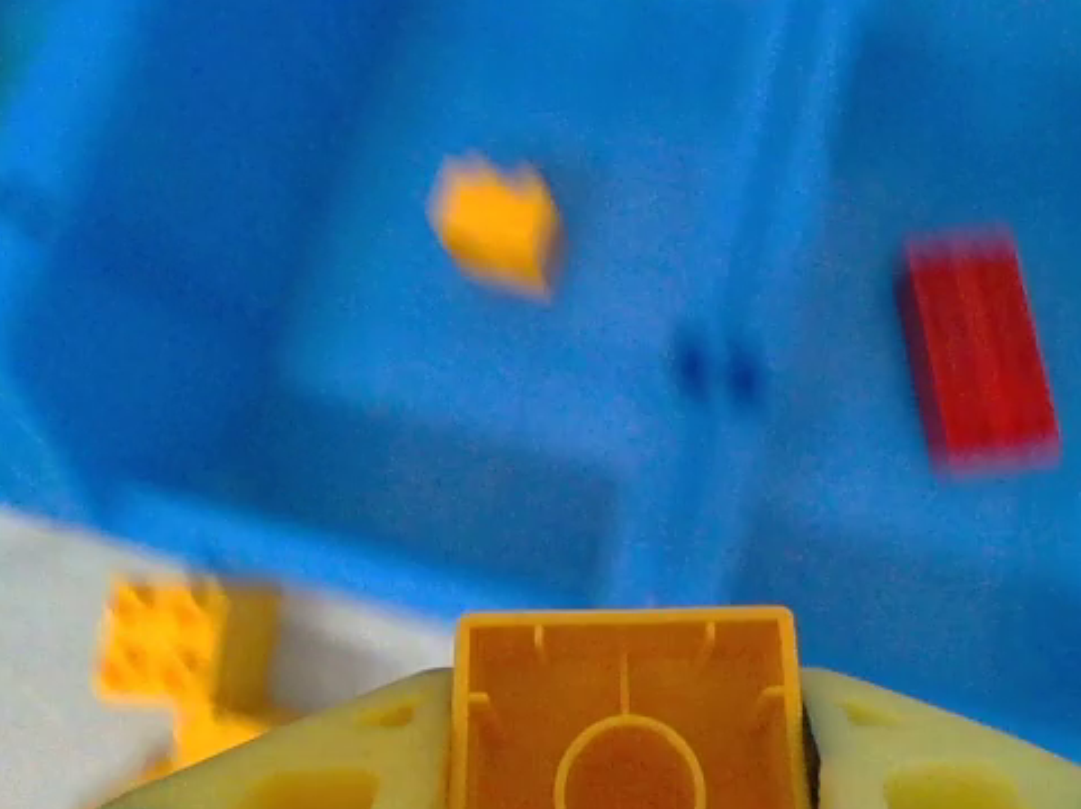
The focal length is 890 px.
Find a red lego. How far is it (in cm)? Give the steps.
Position in the image: (980, 347)
Edge pixels: (908, 365), (1038, 339)
Size in pixels = √((1038 − 908)² + (365 − 339)²) = 133 px
Actual size ≈ 3.6 cm
Distance = focal length × actual size / size in pixels = 890 × 3.6 / 133 = 24.1 cm
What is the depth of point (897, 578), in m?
0.260
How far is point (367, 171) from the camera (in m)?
0.297
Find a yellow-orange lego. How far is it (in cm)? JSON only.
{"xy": [628, 767], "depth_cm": 8.2}
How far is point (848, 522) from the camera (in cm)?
26.4
